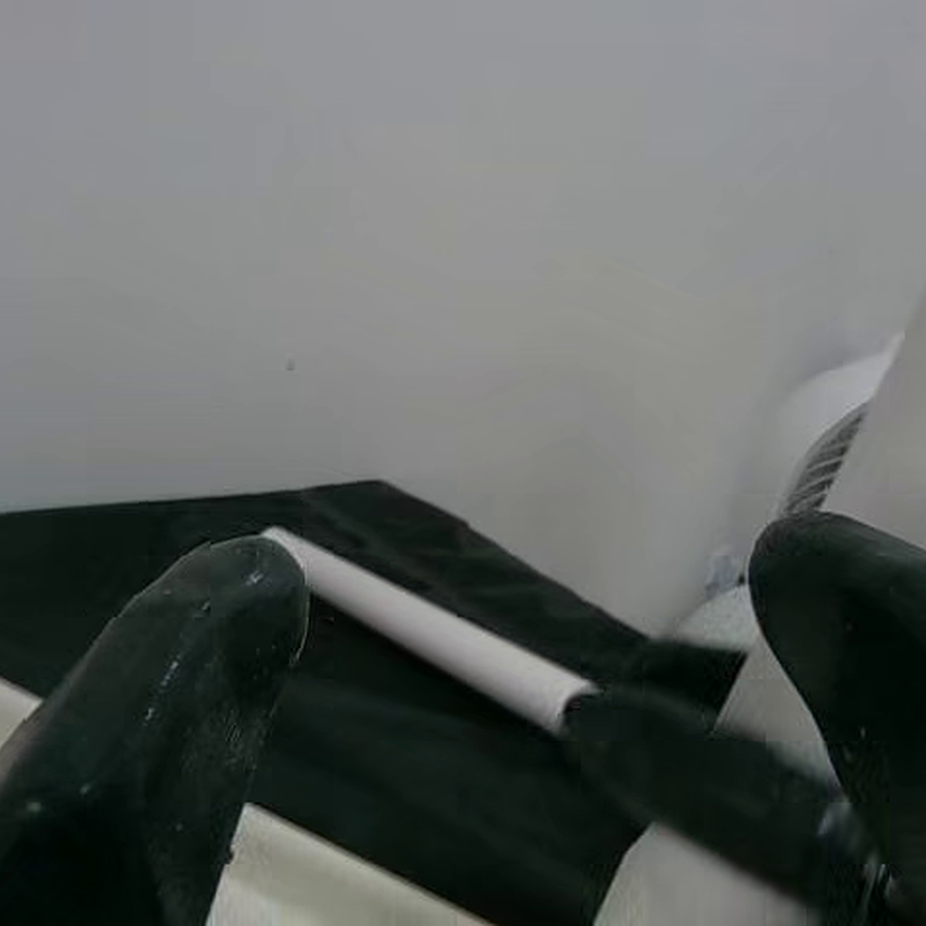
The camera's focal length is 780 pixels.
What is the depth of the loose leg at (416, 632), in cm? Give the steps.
Physical size ≈ 2.9 cm
Edge pixels: (408, 649), (430, 605)
Apparent size = √((430 − 408)² + (649 − 605)²) = 49 px
Depth = focal length × physical size ÷ apparent size = 780 × 2.9 ÷ 49 = 46.2 cm
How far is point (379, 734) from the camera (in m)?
0.390
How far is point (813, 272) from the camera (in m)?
0.848
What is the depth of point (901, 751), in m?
0.072
